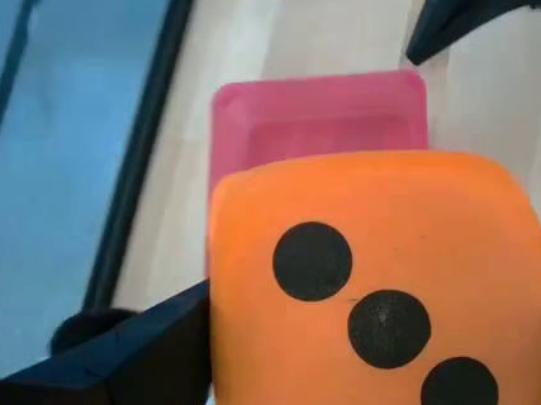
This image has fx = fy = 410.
How far into the scene is the soft orange foam die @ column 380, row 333, counting from the camera in m? Use a full sentence.
Relative to the camera, the soft orange foam die sits at a depth of 0.086 m.
